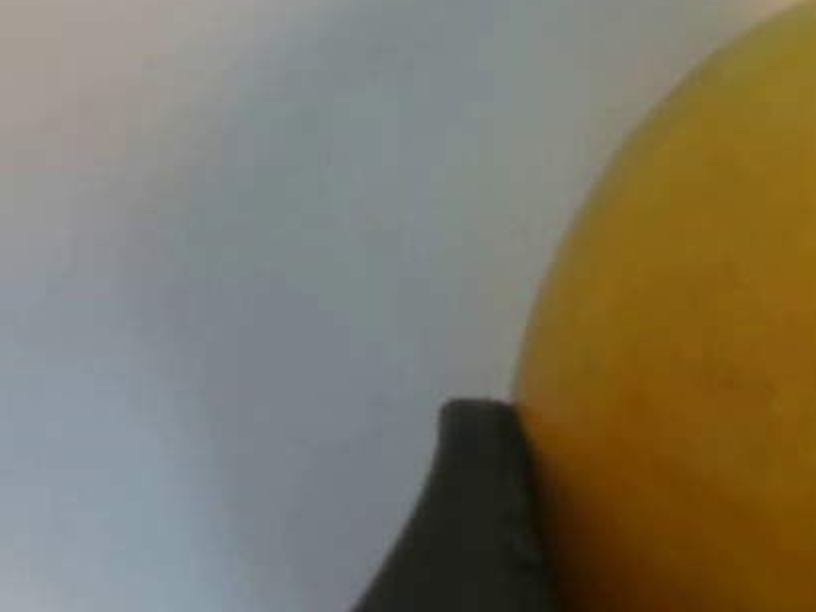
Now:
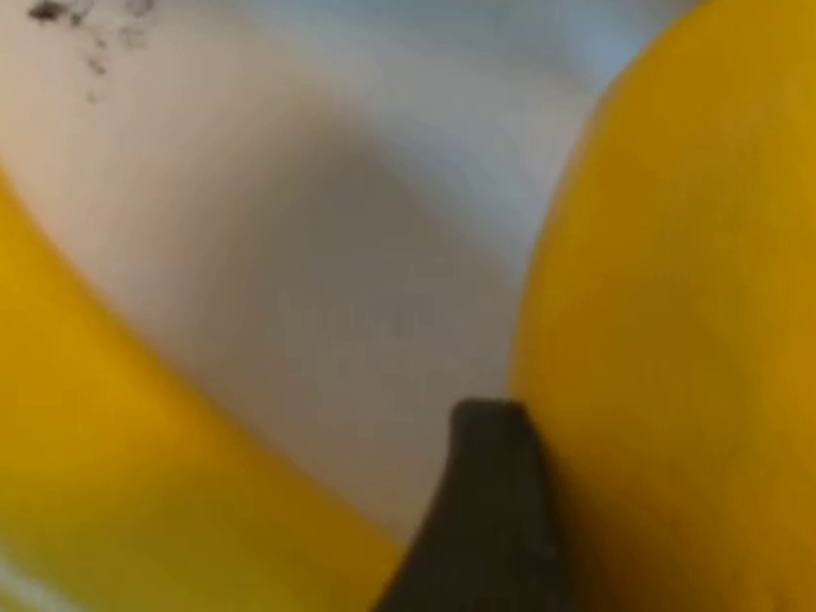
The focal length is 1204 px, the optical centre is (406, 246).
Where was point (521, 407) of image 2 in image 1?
on the gripper
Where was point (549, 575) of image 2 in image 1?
on the gripper
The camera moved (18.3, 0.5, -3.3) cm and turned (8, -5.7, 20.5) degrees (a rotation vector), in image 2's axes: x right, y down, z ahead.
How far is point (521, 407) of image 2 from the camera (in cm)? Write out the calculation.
Same point in image 1: it moves with the camera, so can't triangulate
Depth by eye: about 10.7 cm
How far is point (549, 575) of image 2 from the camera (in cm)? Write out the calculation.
Same point in image 1: it moves with the camera, so can't triangulate
Depth by eye: about 7.9 cm
